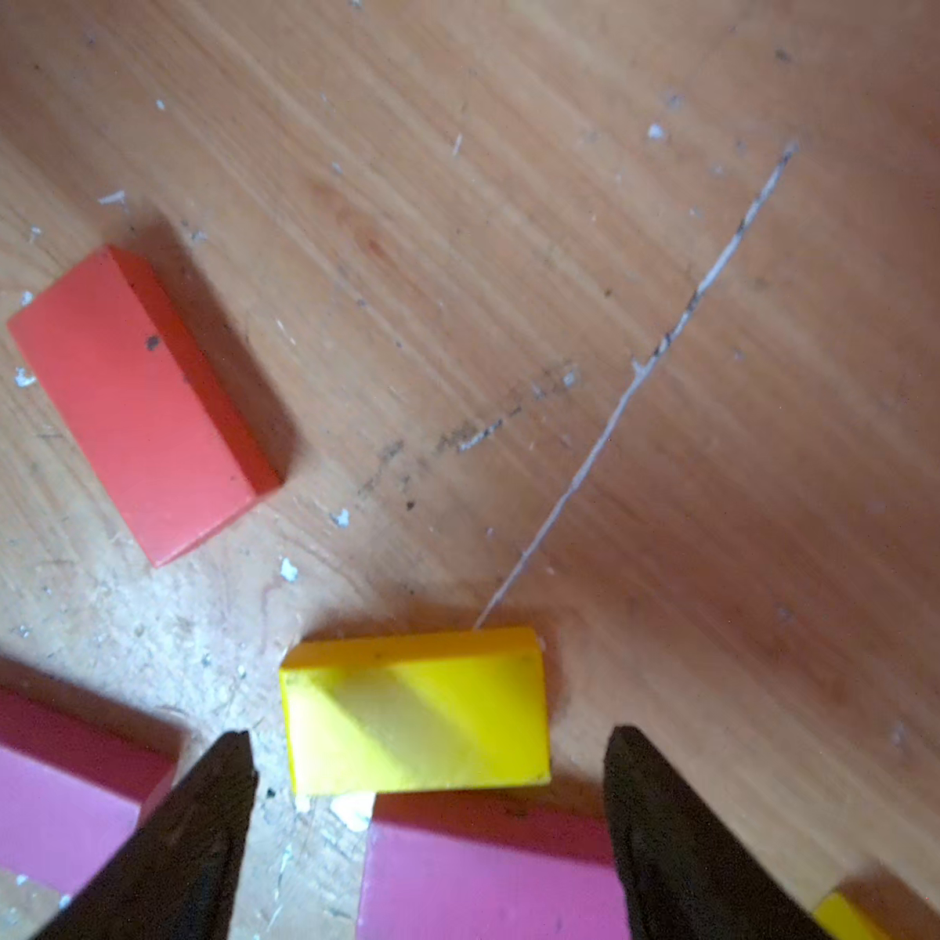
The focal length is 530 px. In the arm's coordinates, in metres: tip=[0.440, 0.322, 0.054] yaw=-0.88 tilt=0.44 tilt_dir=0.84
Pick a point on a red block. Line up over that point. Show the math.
Red block: pixel (114, 357)
Where the gripper would land: (441, 705)
Offset right in the picture ≈ -0.074 m
Offset up in the picture ≈ 0.070 m
Picture right, in the arm's axes = (cos(yaw), sin(yaw)) = (cos(-0.88), sin(-0.88)) = (0.637, -0.771)
Picture up, in the arm's axes = (-sin(yaw), cos(yaw)) = (0.771, 0.637)
Move = offset right · picture right + offset up · picture up = -0.074 · (0.637, -0.771) + 0.070 · (0.771, 0.637) = (0.007, 0.102) m
Goal = tip + move = (0.440, 0.322) + (0.007, 0.102) = (0.447, 0.424) m
Distance to move = √(0.007² + 0.102²) = 0.102 m
Lined up already (within 0.02 m)? 0.102 ≥ 0.02, so no
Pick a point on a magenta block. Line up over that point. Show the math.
Magenta block: pixel (20, 785)
Where the gripper would land: (441, 705)
Offset right in the picture ≈ -0.099 m
Offset up in the picture ≈ -0.023 m
Picture right, in the arm's axes = (cos(yaw), sin(yaw)) = (cos(-0.88), sin(-0.88)) = (0.637, -0.771)
Picture up, in the arm's axes = (-sin(yaw), cos(yaw)) = (0.771, 0.637)
Move = offset right · picture right + offset up · picture up = -0.099 · (0.637, -0.771) + (-0.023) · (0.771, 0.637) = (-0.081, 0.062) m
Goal = tip + move = (0.440, 0.322) + (-0.081, 0.062) = (0.359, 0.384) m
Distance to move = √((-0.081)² + 0.062²) = 0.102 m
Lined up already (within 0.02 m)? 0.102 ≥ 0.02, so no
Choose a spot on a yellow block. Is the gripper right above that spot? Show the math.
Yellow block: pixel (407, 713)
Where the gripper would land: (441, 705)
Offset right in the picture ≈ -0.008 m
Offset up in the picture ≈ -0.003 m
Picture right, in the arm's axes = (cos(yaw), sin(yaw)) = (cos(-0.88), sin(-0.88)) = (0.637, -0.771)
Picture up, in the arm's axes = (-sin(yaw), cos(yaw)) = (0.771, 0.637)
Move = offset right · picture right + offset up · picture up = -0.008 · (0.637, -0.771) + (-0.003) · (0.771, 0.637) = (-0.007, 0.004) m
Goal = tip + move = (0.440, 0.322) + (-0.007, 0.004) = (0.433, 0.326) m
Distance to move = √((-0.007)² + 0.004²) = 0.008 m
Lined up (within 0.02 m)? 0.008 < 0.02, so yes
